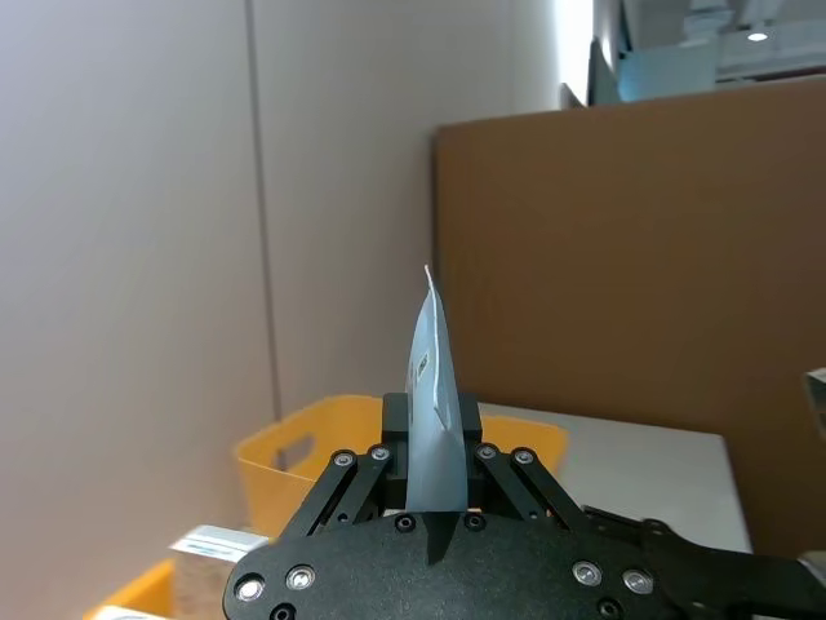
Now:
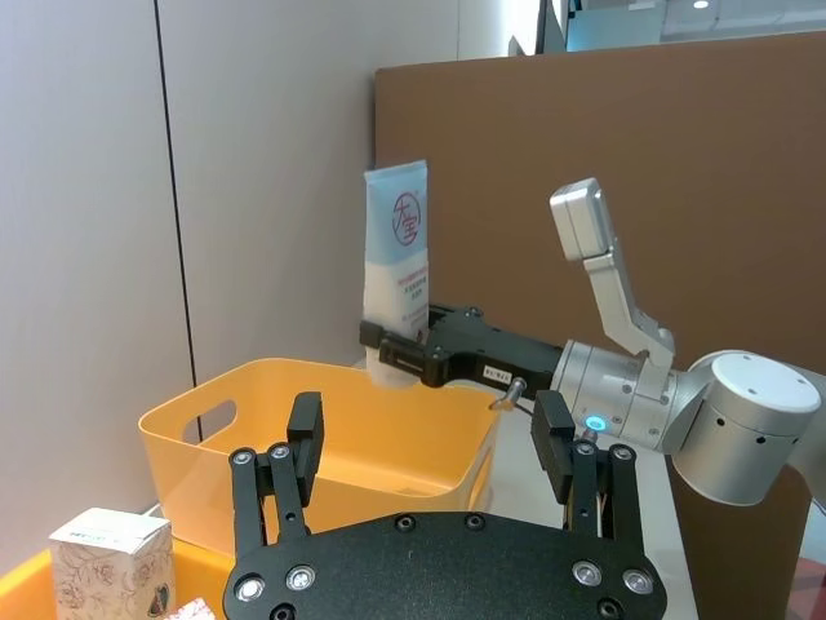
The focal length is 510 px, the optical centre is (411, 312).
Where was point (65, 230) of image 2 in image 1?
[179, 284]
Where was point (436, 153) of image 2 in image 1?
[494, 200]
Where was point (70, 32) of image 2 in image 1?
[190, 122]
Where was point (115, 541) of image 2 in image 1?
[224, 553]
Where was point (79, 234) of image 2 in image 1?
[190, 286]
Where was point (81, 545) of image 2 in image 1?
[197, 555]
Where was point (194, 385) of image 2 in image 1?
[278, 418]
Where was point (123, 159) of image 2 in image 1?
[225, 221]
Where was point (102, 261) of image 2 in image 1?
[207, 309]
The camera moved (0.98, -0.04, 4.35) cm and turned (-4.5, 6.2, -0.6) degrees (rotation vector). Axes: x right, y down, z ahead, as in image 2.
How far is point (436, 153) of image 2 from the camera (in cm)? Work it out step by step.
Match in image 1: (494, 200)
Lens distortion: small
Without the rotation = (494, 200) rotated by (4.5, -6.2, 0.6) degrees = (441, 159)
Shift in y = 159 − 153 = 6 px, too small to triangulate
Depth ≈ 84.8 cm
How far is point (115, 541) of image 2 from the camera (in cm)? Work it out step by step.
Match in image 1: (224, 553)
Lens distortion: small
Without the rotation = (224, 553) rotated by (4.5, -6.2, 0.6) degrees = (164, 513)
Shift in x = 164 − 115 = 49 px
Pixels from centre = 164 − 411 = -247 px
Depth = (focal length × move right − pixels from centre × move ahead) / shift = (510 × 0.98 − (-247) × 4.35) / 49 = (499.8 − (-1074.45)) / 49 = 1574.25 / 49 = 32.1 cm
